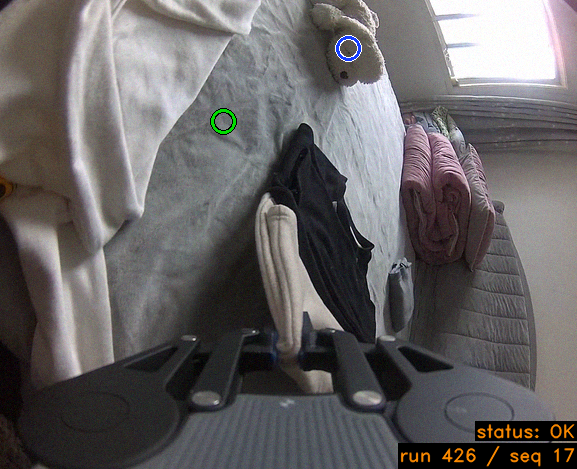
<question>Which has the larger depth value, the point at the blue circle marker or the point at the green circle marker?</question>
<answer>The point at the blue circle marker.</answer>
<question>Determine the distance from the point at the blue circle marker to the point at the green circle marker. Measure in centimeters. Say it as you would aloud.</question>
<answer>Thirty-nine centimetres.</answer>
